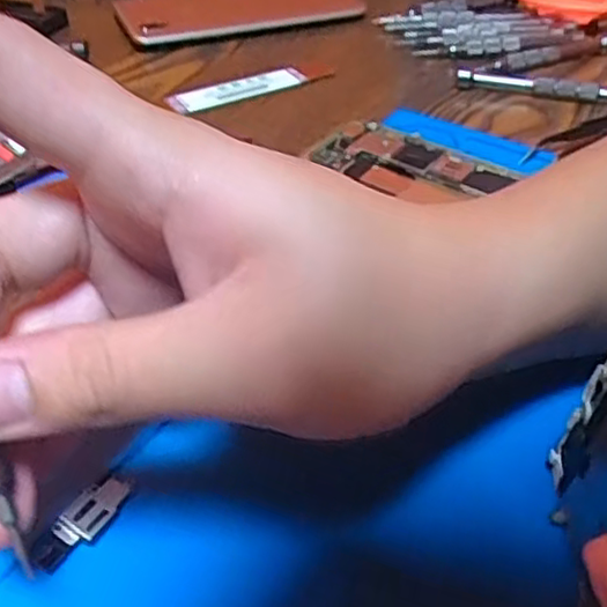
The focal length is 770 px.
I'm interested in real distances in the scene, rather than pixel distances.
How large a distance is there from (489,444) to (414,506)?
0.114ft

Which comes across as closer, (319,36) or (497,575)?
(497,575)

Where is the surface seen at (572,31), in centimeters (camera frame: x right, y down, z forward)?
(16.7, -16.9, 47.2)

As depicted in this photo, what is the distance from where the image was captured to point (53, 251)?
178mm

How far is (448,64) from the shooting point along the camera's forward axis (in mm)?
451

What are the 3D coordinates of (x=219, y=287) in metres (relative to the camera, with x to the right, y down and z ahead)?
(-0.018, -0.003, 0.161)

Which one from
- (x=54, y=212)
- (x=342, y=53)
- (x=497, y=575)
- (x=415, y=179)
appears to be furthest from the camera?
(x=342, y=53)

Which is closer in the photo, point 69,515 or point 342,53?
point 69,515

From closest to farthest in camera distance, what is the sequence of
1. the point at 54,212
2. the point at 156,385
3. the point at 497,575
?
the point at 156,385, the point at 54,212, the point at 497,575

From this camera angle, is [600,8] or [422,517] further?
[600,8]

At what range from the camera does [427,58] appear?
18.03 inches

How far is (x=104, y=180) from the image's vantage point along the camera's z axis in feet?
0.53

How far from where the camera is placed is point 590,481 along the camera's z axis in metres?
0.20

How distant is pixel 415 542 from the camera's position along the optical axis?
206mm

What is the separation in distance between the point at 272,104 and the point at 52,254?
25.2 cm

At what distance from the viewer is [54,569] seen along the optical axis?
199 mm

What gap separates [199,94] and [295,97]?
0.05 m

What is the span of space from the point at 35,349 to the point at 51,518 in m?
0.07

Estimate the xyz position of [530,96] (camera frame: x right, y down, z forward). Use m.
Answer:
(0.123, -0.113, 0.415)

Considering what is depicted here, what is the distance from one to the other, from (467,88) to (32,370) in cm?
32.7

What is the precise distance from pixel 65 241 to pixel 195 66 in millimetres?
293

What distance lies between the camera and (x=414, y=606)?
0.635 feet

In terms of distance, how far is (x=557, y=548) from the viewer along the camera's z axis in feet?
0.67
